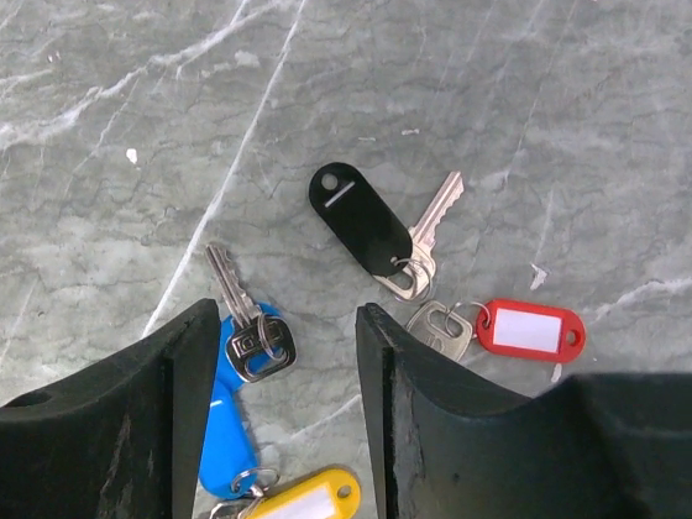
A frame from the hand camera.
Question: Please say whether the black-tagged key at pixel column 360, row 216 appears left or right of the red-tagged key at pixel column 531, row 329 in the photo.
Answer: Left.

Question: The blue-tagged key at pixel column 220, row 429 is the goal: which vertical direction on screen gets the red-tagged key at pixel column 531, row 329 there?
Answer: Down.

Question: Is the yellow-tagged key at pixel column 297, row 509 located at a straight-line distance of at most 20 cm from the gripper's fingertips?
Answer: Yes.

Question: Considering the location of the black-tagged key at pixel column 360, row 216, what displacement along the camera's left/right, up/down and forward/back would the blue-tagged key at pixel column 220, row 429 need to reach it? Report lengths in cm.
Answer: Right by 5.2 cm, then up by 7.8 cm, then forward by 0.5 cm.

